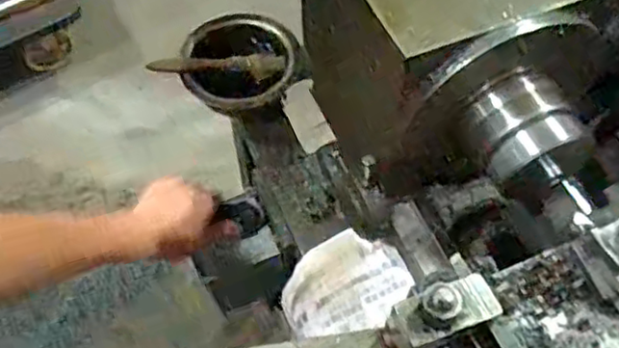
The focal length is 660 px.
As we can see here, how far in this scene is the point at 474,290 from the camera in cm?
37.9

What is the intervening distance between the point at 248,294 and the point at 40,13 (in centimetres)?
36.2

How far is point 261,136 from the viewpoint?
72.9 cm

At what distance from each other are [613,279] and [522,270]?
1.96 inches

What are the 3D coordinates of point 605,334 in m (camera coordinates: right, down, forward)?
(0.170, 0.092, 0.409)

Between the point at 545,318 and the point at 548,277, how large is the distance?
0.087 feet

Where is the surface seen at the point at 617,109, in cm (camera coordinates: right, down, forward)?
(29.3, -6.4, 66.2)

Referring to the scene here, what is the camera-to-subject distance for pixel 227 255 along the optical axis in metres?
0.707

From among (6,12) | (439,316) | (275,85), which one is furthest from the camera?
(275,85)

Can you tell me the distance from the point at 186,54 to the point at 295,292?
11.61 inches

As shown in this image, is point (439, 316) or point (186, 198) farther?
point (186, 198)

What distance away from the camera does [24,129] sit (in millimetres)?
653

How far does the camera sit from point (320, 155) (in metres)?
0.714

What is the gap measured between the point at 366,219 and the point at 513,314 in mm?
170

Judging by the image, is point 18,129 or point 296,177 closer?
point 18,129

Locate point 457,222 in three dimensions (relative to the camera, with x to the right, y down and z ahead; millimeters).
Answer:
(124, 40, 579)

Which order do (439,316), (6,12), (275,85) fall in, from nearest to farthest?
(439,316), (6,12), (275,85)

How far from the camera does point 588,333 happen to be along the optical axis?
0.409 m

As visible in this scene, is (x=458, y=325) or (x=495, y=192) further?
(x=495, y=192)

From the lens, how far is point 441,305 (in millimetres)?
360

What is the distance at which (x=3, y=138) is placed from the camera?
2.097 feet

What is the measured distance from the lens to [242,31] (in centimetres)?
75.3

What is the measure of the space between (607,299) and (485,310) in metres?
0.092
